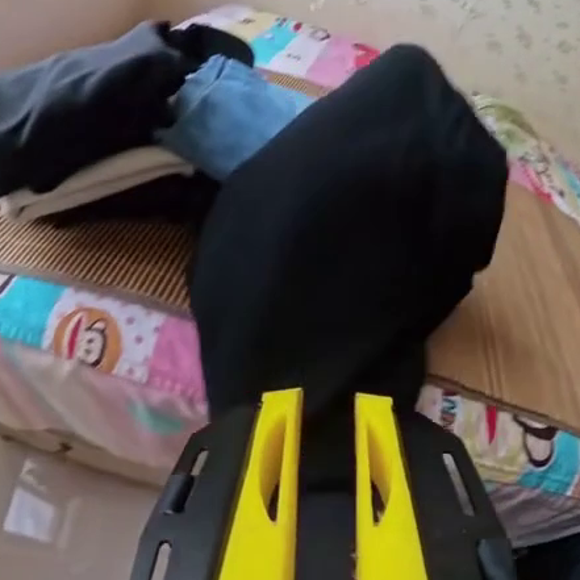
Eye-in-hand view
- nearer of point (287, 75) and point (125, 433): Point (125, 433)
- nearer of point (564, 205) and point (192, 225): Point (192, 225)
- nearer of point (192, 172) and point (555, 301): Point (192, 172)
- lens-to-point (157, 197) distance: 42.2 cm
